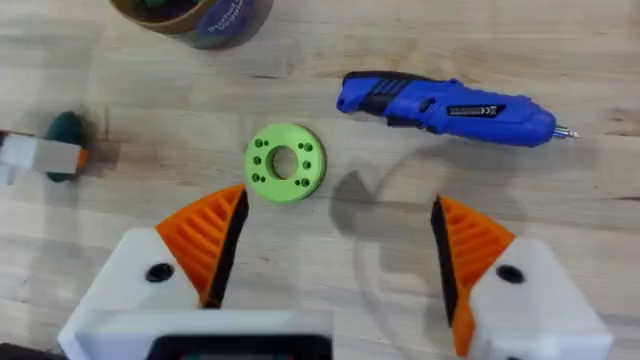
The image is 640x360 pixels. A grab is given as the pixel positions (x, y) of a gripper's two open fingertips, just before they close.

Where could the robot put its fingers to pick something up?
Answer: [[431, 146], [446, 69]]

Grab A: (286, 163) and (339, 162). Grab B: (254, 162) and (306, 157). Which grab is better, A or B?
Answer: A

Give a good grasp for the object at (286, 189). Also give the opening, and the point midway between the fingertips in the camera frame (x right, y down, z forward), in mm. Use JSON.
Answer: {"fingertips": [[288, 161], [292, 116]], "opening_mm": 52, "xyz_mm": [-39, -41, 415]}

